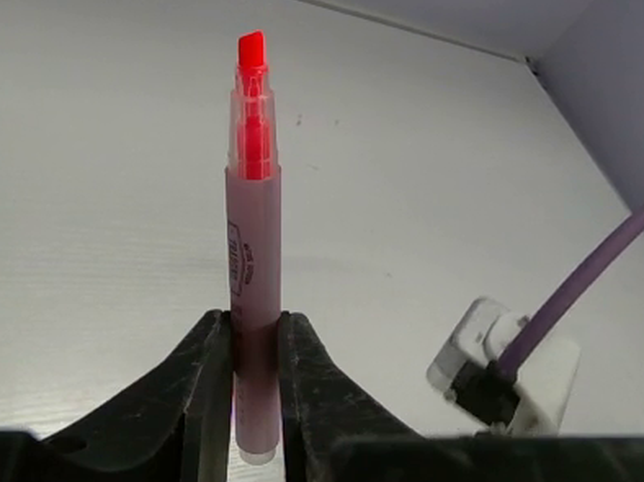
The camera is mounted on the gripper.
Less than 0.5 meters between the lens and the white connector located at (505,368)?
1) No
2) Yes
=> 2
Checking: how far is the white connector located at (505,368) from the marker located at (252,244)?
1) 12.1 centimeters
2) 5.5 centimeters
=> 1
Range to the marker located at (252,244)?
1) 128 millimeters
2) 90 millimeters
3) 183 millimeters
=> 1
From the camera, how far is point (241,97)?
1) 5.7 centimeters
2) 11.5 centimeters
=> 2
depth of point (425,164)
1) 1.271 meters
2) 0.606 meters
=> 2
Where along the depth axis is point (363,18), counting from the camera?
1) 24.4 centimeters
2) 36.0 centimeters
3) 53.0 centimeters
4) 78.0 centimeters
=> 4
